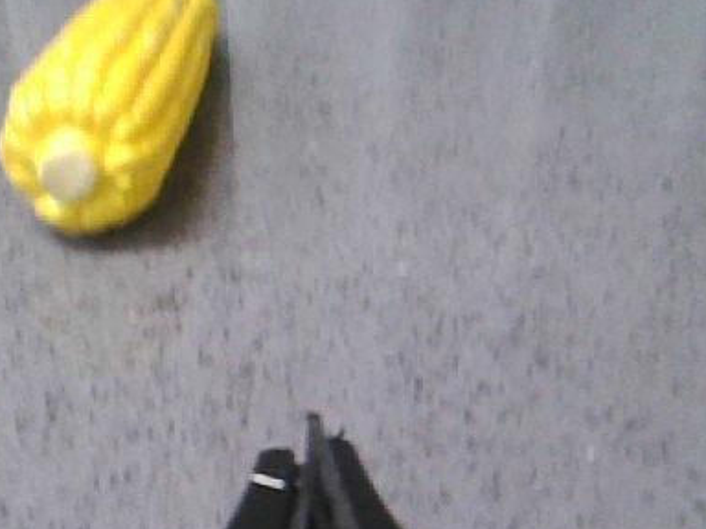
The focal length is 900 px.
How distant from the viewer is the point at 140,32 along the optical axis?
10.92 inches

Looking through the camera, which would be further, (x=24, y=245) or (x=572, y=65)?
(x=572, y=65)

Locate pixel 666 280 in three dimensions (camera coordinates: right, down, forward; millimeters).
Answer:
(86, 4, 256)

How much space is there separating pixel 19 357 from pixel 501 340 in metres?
0.120

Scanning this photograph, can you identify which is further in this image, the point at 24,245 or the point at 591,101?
the point at 591,101

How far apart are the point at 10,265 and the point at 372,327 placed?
105 mm

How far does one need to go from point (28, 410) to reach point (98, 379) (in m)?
0.018

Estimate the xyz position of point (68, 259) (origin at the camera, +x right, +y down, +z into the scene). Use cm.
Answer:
(-8.2, -0.1, 25.6)

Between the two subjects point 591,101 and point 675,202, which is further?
point 591,101

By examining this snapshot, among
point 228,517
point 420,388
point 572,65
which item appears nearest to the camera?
point 228,517

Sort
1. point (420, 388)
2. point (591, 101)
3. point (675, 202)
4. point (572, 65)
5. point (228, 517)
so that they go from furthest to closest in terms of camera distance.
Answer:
point (572, 65)
point (591, 101)
point (675, 202)
point (420, 388)
point (228, 517)

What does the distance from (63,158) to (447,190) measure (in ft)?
0.403

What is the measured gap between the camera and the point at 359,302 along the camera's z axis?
0.244m

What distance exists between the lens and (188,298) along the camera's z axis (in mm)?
243

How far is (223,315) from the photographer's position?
237mm

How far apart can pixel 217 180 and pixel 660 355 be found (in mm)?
148

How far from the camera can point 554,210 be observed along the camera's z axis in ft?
0.944

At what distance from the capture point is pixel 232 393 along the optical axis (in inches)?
8.32

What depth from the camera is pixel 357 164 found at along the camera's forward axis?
1.021 feet

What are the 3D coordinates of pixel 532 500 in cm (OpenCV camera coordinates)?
(3.6, 4.8, 18.8)

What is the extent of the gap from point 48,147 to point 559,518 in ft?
0.517

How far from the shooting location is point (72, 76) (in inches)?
9.63

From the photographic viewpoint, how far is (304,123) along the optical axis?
33.8 centimetres
